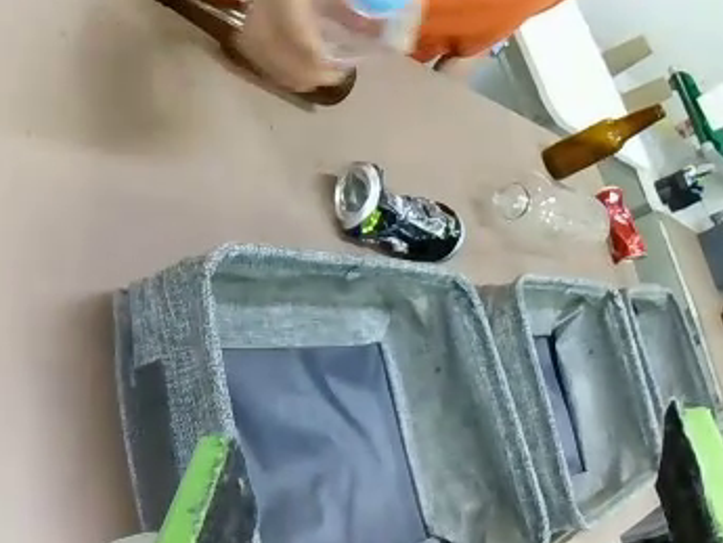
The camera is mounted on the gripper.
1. Tell me the distance from the viewpoint to pixel column 631, row 80.
That's 215.5 centimeters.
2. Can you see whether pixel column 464, row 407 or pixel column 237, row 504 is farther from the camera?
Pixel column 464, row 407 is deeper.
3. the depth at pixel column 160, row 156?
The camera is 49.3 centimeters from pixel column 160, row 156.
4. Tell me how far into the scene pixel column 166, row 185 sits, measured from the camera.
Looks like 48.8 centimeters.
5. How far away from the viewer does pixel column 80, row 137 sit?
I'd say 44.4 centimeters.
6. In this picture, how far from the camera is pixel column 711, row 351?
Maybe 194.2 centimeters.
7. Give me the direct distance from pixel column 631, row 80 to pixel column 80, row 137.
Looks like 204.0 centimeters.
8. How far is it from pixel column 166, row 185 over to pixel column 464, row 407?
It's about 27.8 centimeters.
